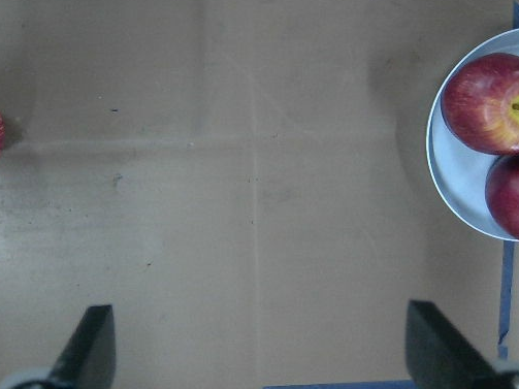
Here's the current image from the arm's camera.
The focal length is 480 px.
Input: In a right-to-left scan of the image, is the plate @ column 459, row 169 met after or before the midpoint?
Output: Before.
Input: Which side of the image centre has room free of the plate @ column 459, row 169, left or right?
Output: Left.
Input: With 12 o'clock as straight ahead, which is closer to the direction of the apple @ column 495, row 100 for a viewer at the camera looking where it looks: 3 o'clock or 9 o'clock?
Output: 3 o'clock.
